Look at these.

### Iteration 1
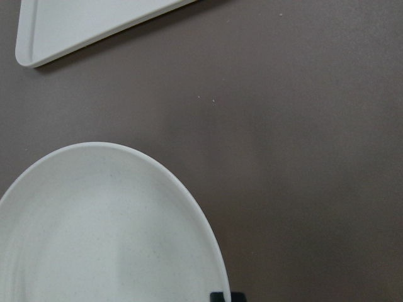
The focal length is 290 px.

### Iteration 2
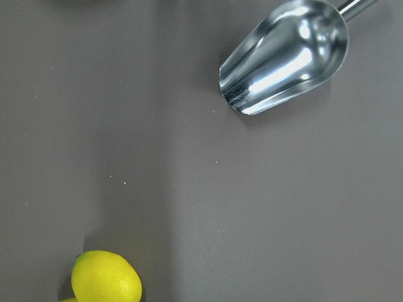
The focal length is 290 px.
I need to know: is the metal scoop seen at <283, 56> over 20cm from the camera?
yep
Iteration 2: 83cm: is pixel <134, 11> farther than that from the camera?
nope
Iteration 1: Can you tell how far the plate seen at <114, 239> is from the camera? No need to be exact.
21cm
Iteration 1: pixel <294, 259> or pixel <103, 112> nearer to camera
pixel <294, 259>
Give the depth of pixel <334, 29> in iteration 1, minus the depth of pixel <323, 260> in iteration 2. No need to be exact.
-15cm
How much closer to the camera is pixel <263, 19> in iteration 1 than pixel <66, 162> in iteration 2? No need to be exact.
12cm
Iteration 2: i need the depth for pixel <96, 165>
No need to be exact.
37cm
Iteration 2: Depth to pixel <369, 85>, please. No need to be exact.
35cm
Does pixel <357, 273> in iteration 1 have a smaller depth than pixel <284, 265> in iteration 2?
yep
